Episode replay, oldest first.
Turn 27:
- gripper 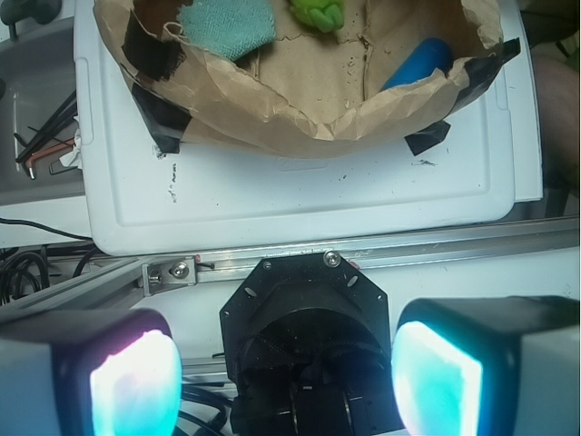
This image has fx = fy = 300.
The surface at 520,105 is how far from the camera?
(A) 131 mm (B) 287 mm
(B)
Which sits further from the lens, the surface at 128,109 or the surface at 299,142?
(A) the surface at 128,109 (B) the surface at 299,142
(A)
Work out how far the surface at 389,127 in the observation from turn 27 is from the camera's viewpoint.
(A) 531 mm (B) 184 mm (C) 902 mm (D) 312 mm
(B)
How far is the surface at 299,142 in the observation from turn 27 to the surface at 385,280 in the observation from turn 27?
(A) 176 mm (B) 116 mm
(A)
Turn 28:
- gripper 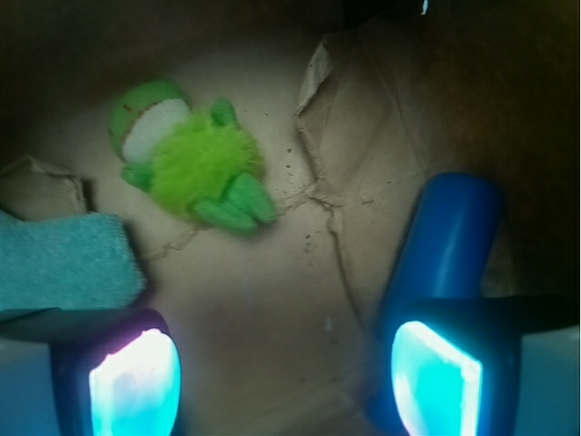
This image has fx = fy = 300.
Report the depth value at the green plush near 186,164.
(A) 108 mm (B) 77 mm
(A)
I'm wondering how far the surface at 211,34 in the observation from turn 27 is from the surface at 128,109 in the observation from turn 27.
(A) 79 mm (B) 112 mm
(B)
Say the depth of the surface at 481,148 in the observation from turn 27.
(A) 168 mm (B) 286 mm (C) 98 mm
(B)
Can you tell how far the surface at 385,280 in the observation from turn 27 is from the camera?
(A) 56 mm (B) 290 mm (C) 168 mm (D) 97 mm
(B)
